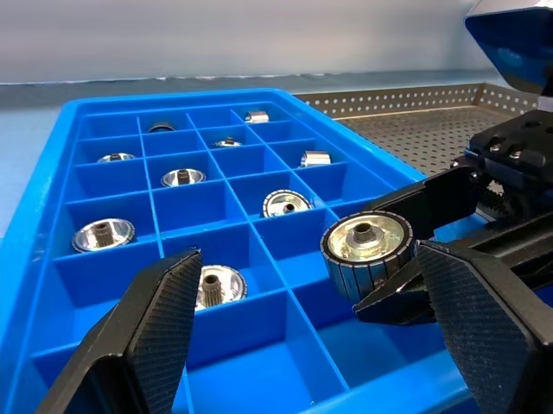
estimated depth of the spot at pixel x=140, y=240 (inches)	9
more remote of the spot at pixel x=528, y=197 and the spot at pixel x=108, y=323	spot at pixel x=528, y=197
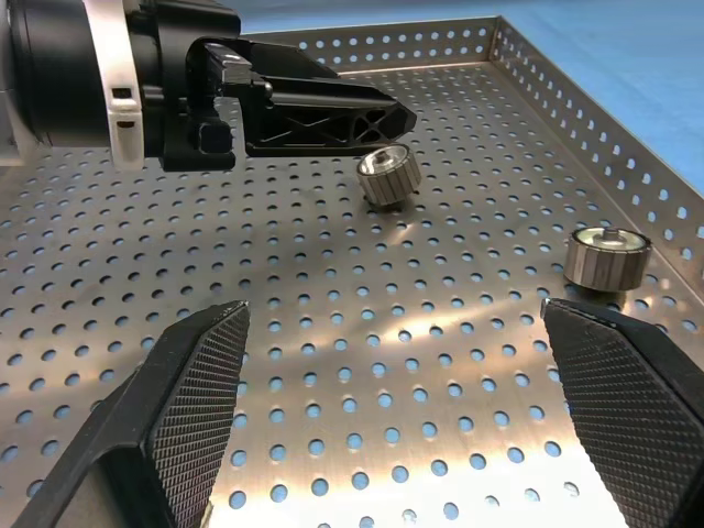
estimated depth of the spot at pixel x=448, y=339 (inches)	8
more remote of the spot at pixel x=263, y=118 and the spot at pixel x=414, y=344	spot at pixel x=414, y=344
